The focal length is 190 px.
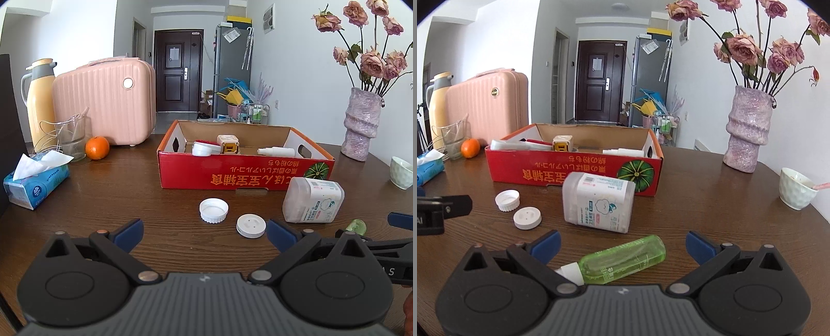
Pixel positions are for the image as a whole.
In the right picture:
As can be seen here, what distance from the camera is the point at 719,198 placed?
339 millimetres

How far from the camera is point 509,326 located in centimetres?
3.4

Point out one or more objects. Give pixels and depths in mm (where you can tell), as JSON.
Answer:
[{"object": "red cardboard box", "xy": [572, 172]}, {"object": "green bottle", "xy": [623, 261], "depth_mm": 170}, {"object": "small bowl", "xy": [796, 189]}, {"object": "flat white disc", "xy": [527, 218], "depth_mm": 232}, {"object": "white screw cap", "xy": [507, 200], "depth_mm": 252}, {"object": "white labelled container", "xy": [597, 204], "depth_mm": 217}]

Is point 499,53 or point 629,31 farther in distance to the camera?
point 629,31

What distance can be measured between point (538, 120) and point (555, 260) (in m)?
3.097

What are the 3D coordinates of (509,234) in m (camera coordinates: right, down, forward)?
(-0.151, 0.062, 0.214)

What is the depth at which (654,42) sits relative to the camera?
2.267m

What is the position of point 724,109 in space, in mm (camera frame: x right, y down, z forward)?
(599, -461, 963)

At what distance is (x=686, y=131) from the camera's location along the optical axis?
1.699 m

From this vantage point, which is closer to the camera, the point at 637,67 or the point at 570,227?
the point at 570,227

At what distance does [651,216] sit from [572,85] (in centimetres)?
454.3

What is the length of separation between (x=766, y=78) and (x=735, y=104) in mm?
131

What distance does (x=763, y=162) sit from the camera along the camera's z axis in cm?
61.4

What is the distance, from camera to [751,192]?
0.373 meters

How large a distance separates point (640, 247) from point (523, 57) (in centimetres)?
298.8

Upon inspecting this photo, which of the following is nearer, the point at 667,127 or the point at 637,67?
the point at 667,127

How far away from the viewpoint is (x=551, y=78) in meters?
2.858

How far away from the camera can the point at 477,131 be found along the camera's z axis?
0.453 meters
